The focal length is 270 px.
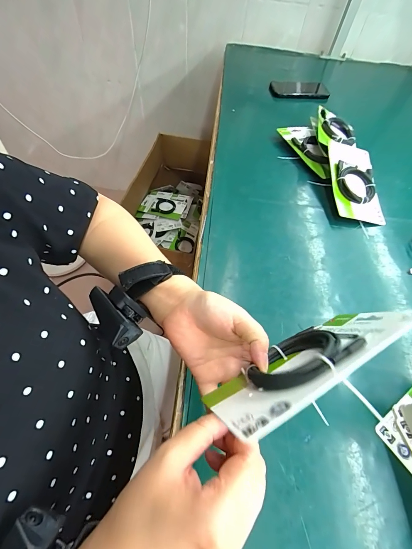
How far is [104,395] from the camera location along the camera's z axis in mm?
321

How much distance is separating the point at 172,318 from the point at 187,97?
117.1 cm

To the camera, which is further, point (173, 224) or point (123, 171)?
point (123, 171)

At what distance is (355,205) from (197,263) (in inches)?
12.83

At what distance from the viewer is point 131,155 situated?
139.9cm

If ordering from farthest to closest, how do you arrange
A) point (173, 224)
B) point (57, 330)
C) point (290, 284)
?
1. point (173, 224)
2. point (290, 284)
3. point (57, 330)

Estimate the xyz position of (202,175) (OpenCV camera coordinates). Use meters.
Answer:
(-0.016, -0.464, 1.263)

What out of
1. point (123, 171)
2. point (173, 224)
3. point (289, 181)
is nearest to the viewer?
point (289, 181)

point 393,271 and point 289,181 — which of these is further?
point 289,181

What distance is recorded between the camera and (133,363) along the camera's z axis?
16.56 inches

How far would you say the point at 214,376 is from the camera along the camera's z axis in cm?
26.1

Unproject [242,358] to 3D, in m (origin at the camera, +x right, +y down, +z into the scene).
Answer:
(0.036, 0.083, 0.267)

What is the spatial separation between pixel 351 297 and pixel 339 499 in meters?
0.252

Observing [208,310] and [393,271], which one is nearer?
[208,310]

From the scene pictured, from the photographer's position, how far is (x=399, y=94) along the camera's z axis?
106.0cm

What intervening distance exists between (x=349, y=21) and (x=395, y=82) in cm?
27.9

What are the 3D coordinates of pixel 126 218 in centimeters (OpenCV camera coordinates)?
(-10.4, -7.3, 35.2)

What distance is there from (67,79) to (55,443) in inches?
60.04

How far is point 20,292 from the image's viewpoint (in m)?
0.216

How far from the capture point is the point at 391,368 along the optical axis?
354 mm

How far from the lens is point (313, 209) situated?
1.661 feet

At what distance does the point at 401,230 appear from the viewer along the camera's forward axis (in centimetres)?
50.7

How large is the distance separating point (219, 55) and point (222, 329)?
1192 millimetres
